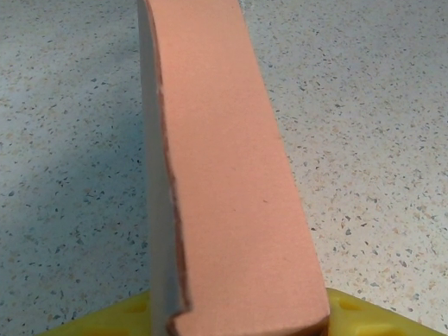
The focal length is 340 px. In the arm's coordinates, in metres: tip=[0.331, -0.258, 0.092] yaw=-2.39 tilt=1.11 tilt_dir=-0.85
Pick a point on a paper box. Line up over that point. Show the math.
Paper box: pixel (227, 169)
Spot straight below the gripper: (240, 310)
Error right in the picture ≈ -0.005 m
Error up in the picture ≈ 0.028 m
Picture right, in the arm's axes = (cos(yaw), sin(yaw)) = (cos(-2.39), sin(-2.39)) = (-0.731, -0.683)
Picture up, in the arm's axes = (-sin(yaw), cos(yaw)) = (0.683, -0.731)
Move = error right * picture right + error up * picture up = -0.005 * (-0.731, -0.683) + 0.028 * (0.683, -0.731) = (0.023, -0.017) m
New position = tip + move = (0.331, -0.258) + (0.023, -0.017) = (0.354, -0.275) m
Length of the move = sqrt(0.023^2 + (-0.017)^2) = 0.029 m
Lined up before the move (within 0.02 m)? 0.029 >= 0.02, so no
